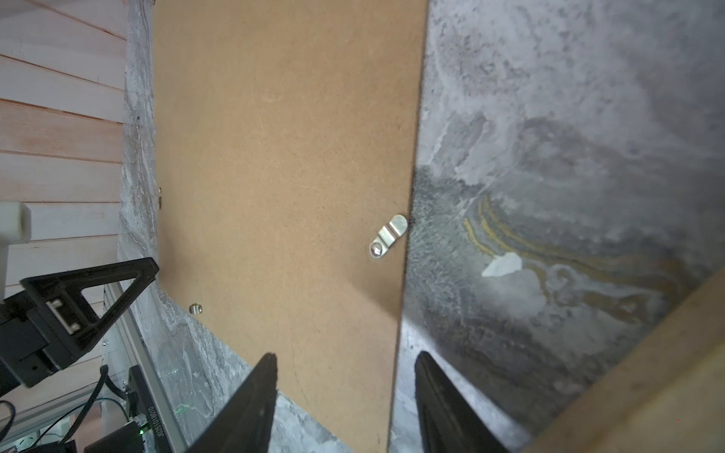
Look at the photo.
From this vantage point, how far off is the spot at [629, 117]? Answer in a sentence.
Looking through the camera, the spot at [629, 117] is about 2.7 in away.
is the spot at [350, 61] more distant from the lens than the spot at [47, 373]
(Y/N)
N
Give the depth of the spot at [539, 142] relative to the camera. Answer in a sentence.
From the viewpoint of this photo, the spot at [539, 142] is 3.1 in away.
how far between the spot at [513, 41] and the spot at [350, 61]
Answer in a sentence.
Taking depth into account, the spot at [513, 41] and the spot at [350, 61] are 2.6 in apart.
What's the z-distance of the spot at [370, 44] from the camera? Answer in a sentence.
Relative to the camera, the spot at [370, 44] sits at a depth of 4.4 in.
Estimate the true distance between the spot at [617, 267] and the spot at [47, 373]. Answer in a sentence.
Taking depth into account, the spot at [617, 267] and the spot at [47, 373] are 12.9 in apart.
